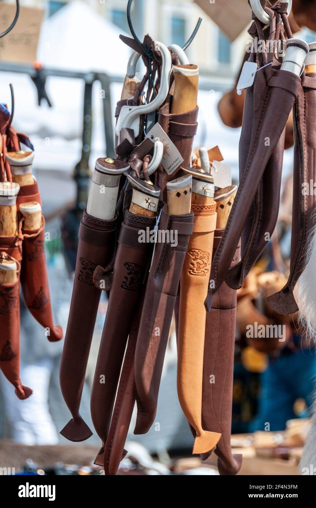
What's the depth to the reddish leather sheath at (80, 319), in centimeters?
71.1 cm

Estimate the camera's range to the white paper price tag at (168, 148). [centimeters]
68.0 cm

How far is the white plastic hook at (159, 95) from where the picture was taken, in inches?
26.9 in

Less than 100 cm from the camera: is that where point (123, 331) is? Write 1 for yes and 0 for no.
1

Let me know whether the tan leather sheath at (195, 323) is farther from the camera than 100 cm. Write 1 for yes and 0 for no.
0

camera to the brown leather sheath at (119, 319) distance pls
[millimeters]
688 mm

